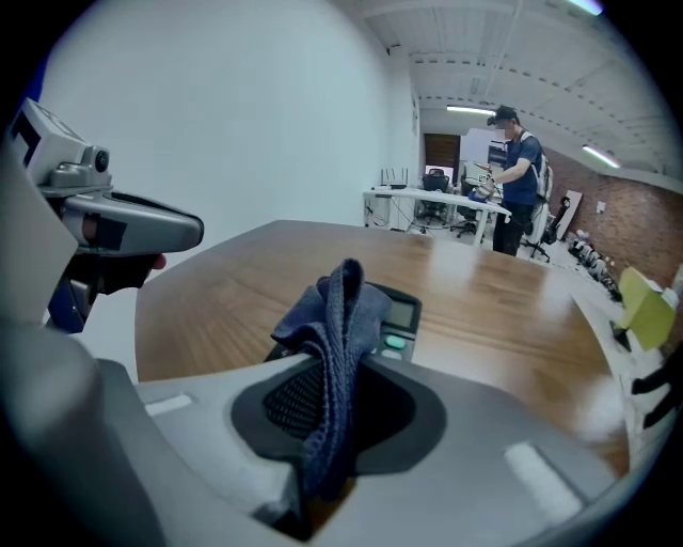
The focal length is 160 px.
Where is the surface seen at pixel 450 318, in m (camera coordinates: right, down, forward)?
(0.175, 0.074, 0.228)

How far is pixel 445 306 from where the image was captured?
0.827 ft

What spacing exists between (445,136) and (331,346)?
512.5cm

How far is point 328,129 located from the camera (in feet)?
2.95

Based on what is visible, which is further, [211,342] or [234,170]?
[234,170]

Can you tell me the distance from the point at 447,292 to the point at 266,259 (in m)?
0.46

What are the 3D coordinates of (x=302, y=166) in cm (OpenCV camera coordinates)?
(-24.0, -63.6, 84.4)

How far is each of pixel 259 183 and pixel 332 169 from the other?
1.998 feet

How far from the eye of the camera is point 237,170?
1.821 ft

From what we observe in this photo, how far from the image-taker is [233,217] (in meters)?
0.61

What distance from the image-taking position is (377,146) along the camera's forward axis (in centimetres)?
150.9

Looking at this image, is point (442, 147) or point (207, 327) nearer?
point (207, 327)

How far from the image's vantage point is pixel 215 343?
0.20m

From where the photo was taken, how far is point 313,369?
0.08m

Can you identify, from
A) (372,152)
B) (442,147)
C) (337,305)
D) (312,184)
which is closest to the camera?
(337,305)

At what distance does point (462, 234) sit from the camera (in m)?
2.69

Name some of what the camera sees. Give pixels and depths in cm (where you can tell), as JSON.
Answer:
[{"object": "calculator", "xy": [397, 313]}, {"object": "cloth", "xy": [332, 354], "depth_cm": 9.3}]

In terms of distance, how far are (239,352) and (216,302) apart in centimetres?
15.0
